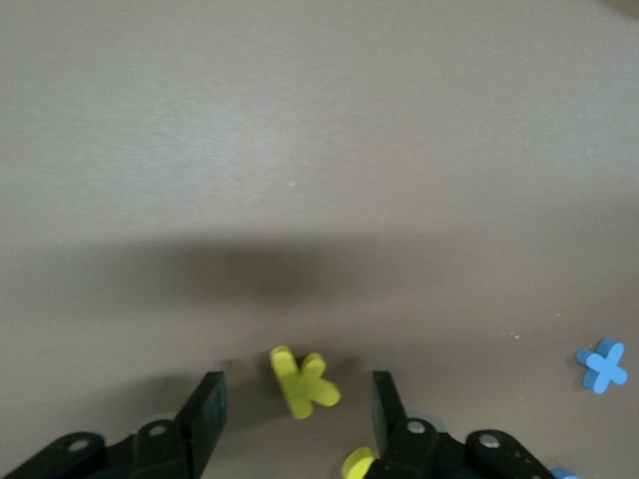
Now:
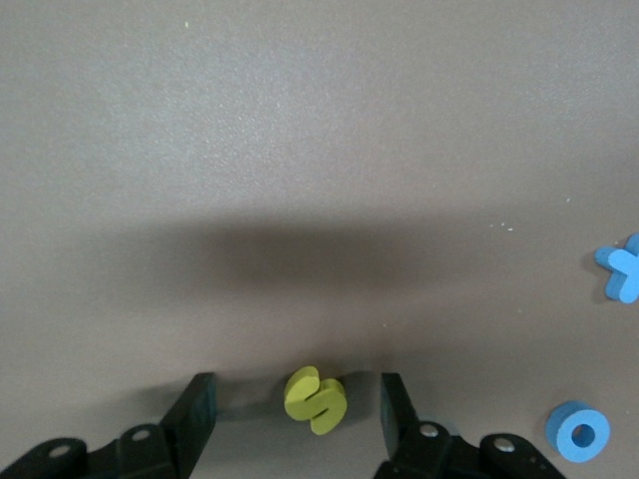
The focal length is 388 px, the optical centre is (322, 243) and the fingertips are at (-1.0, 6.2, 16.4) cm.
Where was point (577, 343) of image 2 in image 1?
[562, 422]
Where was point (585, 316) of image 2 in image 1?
[568, 401]
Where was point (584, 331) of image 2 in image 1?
[567, 413]
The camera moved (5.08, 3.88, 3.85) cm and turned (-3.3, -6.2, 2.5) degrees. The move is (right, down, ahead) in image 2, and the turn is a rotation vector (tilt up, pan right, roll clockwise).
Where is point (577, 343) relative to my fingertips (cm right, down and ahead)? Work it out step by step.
Match in image 1: (562, 422)
Lens distortion: small
With the camera's turn undone = (562, 422) rotated by (3.3, 6.2, -2.5) degrees = (625, 396)
Shift in y = 396 - 343 = 53 px
Pixels from centre = 396 - 243 = 153 px
Depth = (focal length × move down - pixels from centre × move ahead) / shift = (388 × 3.88 - 153 × 3.85) / 53 = (1505.44 - 589.05) / 53 = 916.39 / 53 = 17.3 cm
Right of the camera ≈ 11.5 cm
Down from the camera ≈ 4.5 cm
From the fingertips = (right, down, depth) - fingertips = (11.5, 4.5, 17.3) - (-1.0, 6.2, 16.4) = (12.5, -1.7, 0.9) cm
Between the fingers? no
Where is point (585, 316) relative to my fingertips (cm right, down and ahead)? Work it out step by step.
Match in image 1: (568, 401)
Lens distortion: small
With the camera's turn undone = (568, 401) rotated by (3.3, 6.2, -2.5) degrees = (632, 375)
Shift in y = 375 - 316 = 59 px
Pixels from centre = 375 - 243 = 132 px
Depth = (focal length × move down - pixels from centre × move ahead) / shift = (388 × 3.88 - 132 × 3.85) / 59 = (1505.44 - 508.2) / 59 = 997.24 / 59 = 16.9 cm
Right of the camera = (x - centre x) × depth / focal length = (585 - 322) × 16.9 / 388 = 11.5 cm
Down from the camera = (y - centre y) × depth / focal length = (316 - 243) × 16.9 / 388 = 3.2 cm
From the fingertips = (right, down, depth) - fingertips = (11.5, 3.2, 16.9) - (-1.0, 6.2, 16.4) = (12.5, -3.0, 0.5) cm
Between the fingers? no
